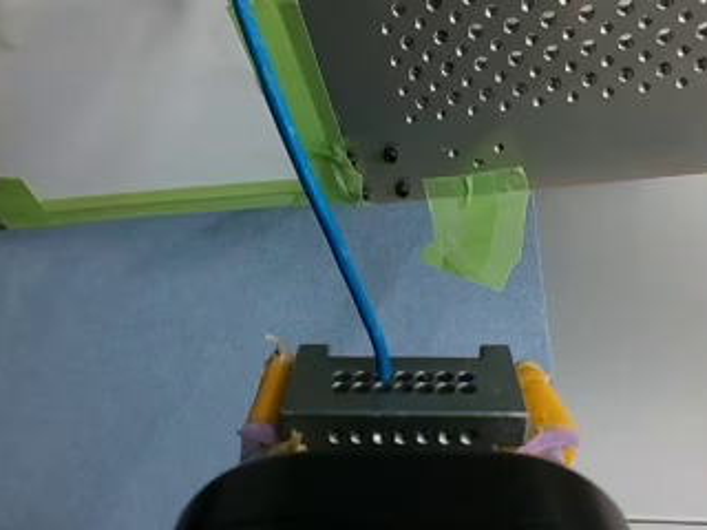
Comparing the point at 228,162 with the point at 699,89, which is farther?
the point at 228,162

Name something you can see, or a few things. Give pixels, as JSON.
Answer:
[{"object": "dark connector", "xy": [405, 425]}]

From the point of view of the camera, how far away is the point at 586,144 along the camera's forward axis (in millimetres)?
417

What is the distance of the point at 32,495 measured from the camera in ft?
2.478

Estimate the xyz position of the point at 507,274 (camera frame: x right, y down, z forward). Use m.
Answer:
(0.099, 0.006, 0.422)

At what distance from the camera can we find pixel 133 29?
43.4 cm

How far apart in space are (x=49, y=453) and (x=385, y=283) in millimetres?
415

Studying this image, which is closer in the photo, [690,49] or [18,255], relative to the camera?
[690,49]

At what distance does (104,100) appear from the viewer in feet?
1.586

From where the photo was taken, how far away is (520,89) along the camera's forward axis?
1.324 ft

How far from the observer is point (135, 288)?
663 mm

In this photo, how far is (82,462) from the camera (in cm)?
73.6

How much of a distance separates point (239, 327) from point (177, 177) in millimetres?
195

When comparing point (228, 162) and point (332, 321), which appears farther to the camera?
point (332, 321)

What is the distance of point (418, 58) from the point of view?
399 millimetres

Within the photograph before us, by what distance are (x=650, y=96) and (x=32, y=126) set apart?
0.439 metres

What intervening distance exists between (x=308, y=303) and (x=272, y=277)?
0.043 metres

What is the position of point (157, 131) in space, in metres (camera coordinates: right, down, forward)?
(-0.139, -0.095, 0.490)
